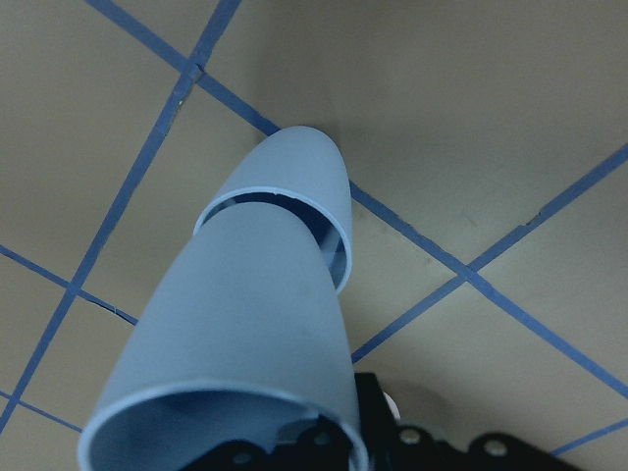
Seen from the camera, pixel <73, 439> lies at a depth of 574 millimeters.
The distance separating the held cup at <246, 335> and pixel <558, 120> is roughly 238 millimeters.
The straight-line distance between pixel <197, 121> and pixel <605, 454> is 490 millimeters.
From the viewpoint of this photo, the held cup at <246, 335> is 123 millimeters away.
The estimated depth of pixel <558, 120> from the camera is 269 millimeters.
